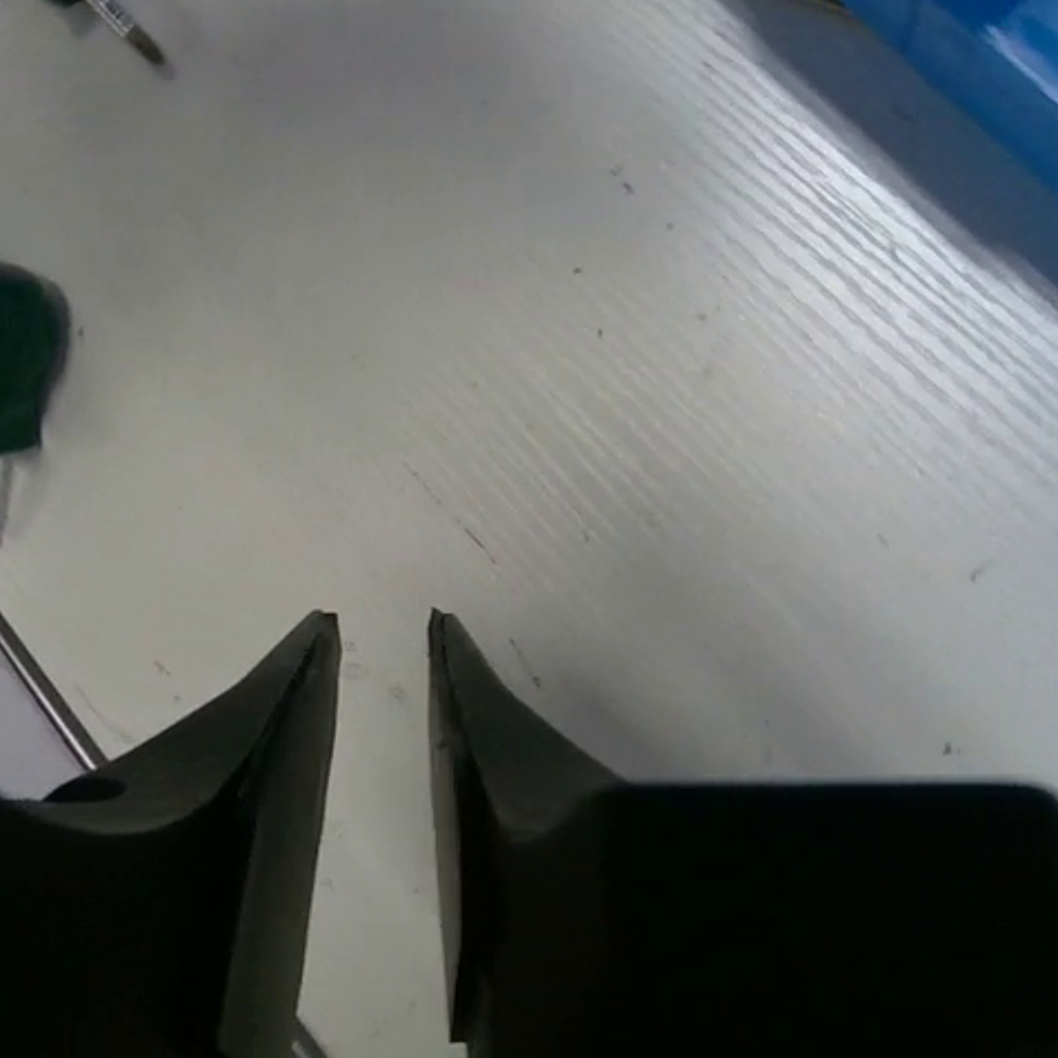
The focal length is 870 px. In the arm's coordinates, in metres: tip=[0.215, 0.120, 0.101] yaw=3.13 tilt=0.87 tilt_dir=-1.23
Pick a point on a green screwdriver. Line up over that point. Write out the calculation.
Green screwdriver: pixel (1, 323)
Spot straight below the gripper: (524, 573)
Offset right in the picture: about -0.160 m
Offset up in the picture: about 0.071 m
Picture right, in the arm's axes = (cos(yaw), sin(yaw)) = (cos(3.13), sin(3.13)) = (-1.000, 0.012)
Picture up, in the arm's axes = (-sin(yaw), cos(yaw)) = (-0.012, -1.000)
Move = offset right * picture right + offset up * picture up = -0.160 * (-1.000, 0.012) + 0.071 * (-0.012, -1.000) = (0.159, -0.073) m
Target = tip + move = (0.215, 0.120) + (0.159, -0.073) = (0.374, 0.047) m
Distance to move = sqrt(0.159^2 + (-0.073)^2) = 0.175 m
Lined up before the move (within 0.02 m)? 0.175 >= 0.02, so no
